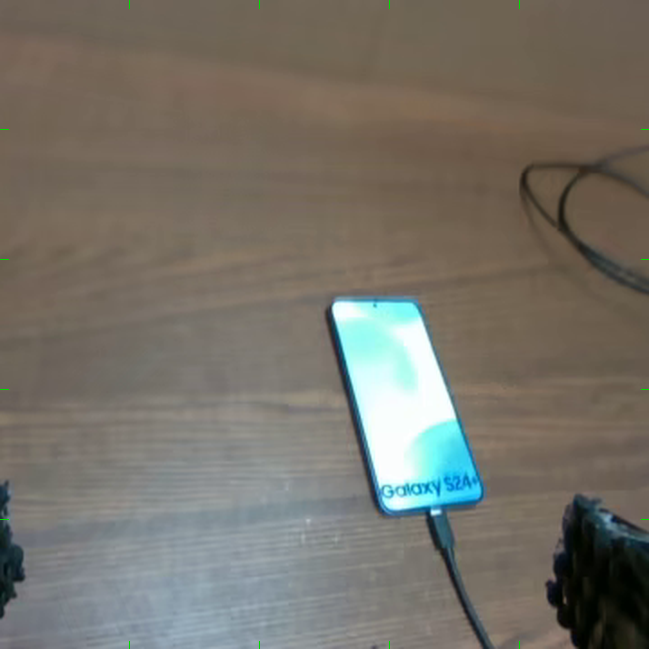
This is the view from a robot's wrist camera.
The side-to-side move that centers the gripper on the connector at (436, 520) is 92mm right.
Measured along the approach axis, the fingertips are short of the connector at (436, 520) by 203mm.
